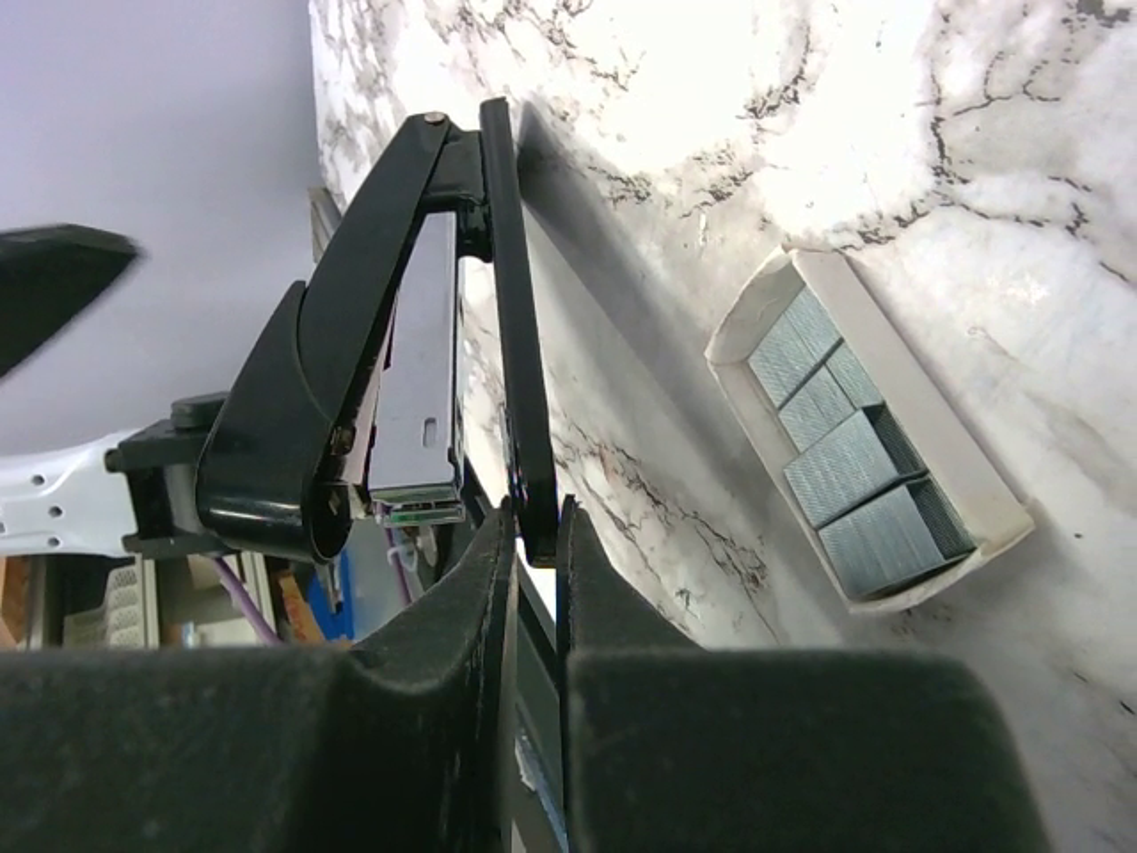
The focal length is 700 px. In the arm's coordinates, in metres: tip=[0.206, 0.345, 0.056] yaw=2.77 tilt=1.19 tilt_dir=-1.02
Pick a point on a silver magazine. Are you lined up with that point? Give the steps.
Silver magazine: at (414, 382)
Going straight down, the gripper lands at: (709, 488)
Gap right in the image ≈ -0.034 m
Gap up in the image ≈ 0.026 m
Image right, in the arm's axes = (cos(yaw), sin(yaw)) = (cos(2.77), sin(2.77)) = (-0.932, 0.363)
Image up, in the arm's axes = (-sin(yaw), cos(yaw)) = (-0.363, -0.932)
Move = gap right * image right + gap up * image up = -0.034 * (-0.932, 0.363) + 0.026 * (-0.363, -0.932) = (0.022, -0.037) m
Target = tip + move = (0.206, 0.345) + (0.022, -0.037) = (0.228, 0.308) m
Length of the move = sqrt(0.022^2 + (-0.037)^2) = 0.043 m
Lined up (within 0.02 m)? 0.043 >= 0.02, so no
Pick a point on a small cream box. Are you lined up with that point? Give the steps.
Small cream box: at (995, 516)
Going straight down, the gripper lands at: (709, 488)
Gap right in the image ≈ 0.074 m
Gap up in the image ≈ 0.022 m, after correcting for the viewing angle (in raw pixels, the point is below the landing spot)
Image right, in the arm's axes = (cos(yaw), sin(yaw)) = (cos(2.77), sin(2.77)) = (-0.932, 0.363)
Image up, in the arm's axes = (-sin(yaw), cos(yaw)) = (-0.363, -0.932)
Move = gap right * image right + gap up * image up = 0.074 * (-0.932, 0.363) + 0.022 * (-0.363, -0.932) = (-0.077, 0.006) m
Target = tip + move = (0.206, 0.345) + (-0.077, 0.006) = (0.129, 0.351) m
Length of the move = sqrt((-0.077)^2 + 0.006^2) = 0.077 m
Lined up (within 0.02 m)? 0.077 >= 0.02, so no
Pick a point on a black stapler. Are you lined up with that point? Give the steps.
Black stapler: at (365, 338)
Going straight down, the gripper lands at: (709, 488)
Gap right in the image ≈ -0.038 m
Gap up in the image ≈ 0.037 m
Image right, in the arm's axes = (cos(yaw), sin(yaw)) = (cos(2.77), sin(2.77)) = (-0.932, 0.363)
Image up, in the arm's axes = (-sin(yaw), cos(yaw)) = (-0.363, -0.932)
Move = gap right * image right + gap up * image up = -0.038 * (-0.932, 0.363) + 0.037 * (-0.363, -0.932) = (0.022, -0.048) m
Target = tip + move = (0.206, 0.345) + (0.022, -0.048) = (0.228, 0.297) m
Length of the move = sqrt(0.022^2 + (-0.048)^2) = 0.053 m
Lined up (within 0.02 m)? 0.053 >= 0.02, so no
